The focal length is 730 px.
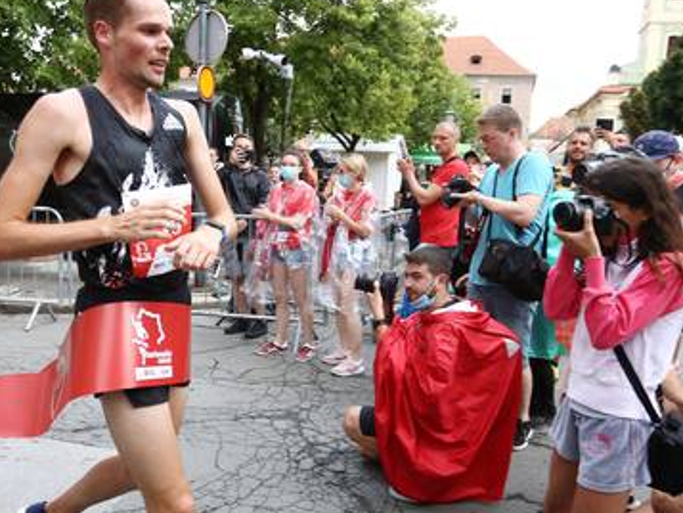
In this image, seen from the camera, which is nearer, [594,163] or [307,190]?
[594,163]

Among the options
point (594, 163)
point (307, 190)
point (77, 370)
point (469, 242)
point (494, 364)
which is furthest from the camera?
point (307, 190)

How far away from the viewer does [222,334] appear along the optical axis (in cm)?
754

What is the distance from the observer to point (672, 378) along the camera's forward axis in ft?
7.90

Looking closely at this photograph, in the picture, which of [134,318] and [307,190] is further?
[307,190]

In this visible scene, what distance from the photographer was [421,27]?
2657cm

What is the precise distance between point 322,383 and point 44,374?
137 inches

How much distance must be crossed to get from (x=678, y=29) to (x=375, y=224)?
7467 cm

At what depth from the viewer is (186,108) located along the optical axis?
2497 millimetres

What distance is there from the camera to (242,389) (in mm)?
5553

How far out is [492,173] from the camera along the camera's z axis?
184 inches

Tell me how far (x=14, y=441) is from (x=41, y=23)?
10.5 metres

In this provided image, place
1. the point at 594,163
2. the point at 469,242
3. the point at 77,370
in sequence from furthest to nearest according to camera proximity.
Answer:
the point at 469,242 → the point at 594,163 → the point at 77,370

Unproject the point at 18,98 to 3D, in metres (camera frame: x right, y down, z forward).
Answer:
(-5.49, -2.67, 12.44)

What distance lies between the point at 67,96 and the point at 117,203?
0.33m

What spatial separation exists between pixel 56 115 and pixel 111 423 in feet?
2.96

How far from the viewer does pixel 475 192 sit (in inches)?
175

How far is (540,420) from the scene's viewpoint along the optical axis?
16.8ft

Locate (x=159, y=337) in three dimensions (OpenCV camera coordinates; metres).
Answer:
(-0.55, 0.24, 2.17)

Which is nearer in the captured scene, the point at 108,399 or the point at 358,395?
the point at 108,399

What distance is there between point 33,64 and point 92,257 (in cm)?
1300

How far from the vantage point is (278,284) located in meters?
6.81

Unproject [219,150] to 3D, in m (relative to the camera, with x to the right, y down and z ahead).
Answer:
(-2.31, -1.98, 13.85)
